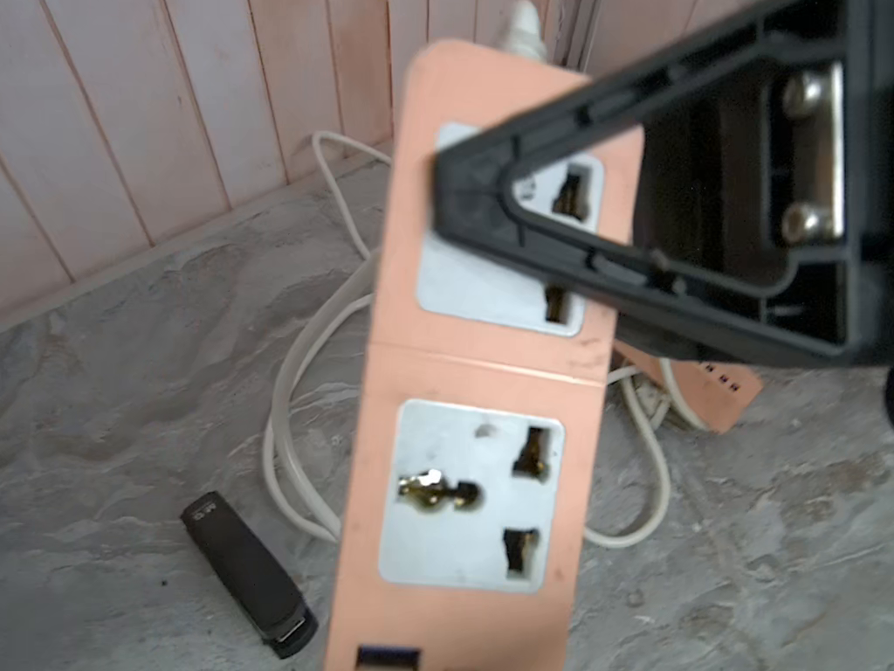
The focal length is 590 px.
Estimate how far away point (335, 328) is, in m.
0.477
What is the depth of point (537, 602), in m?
0.115
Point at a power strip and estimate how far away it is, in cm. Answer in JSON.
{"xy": [471, 393], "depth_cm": 10.9}
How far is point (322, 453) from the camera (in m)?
0.421
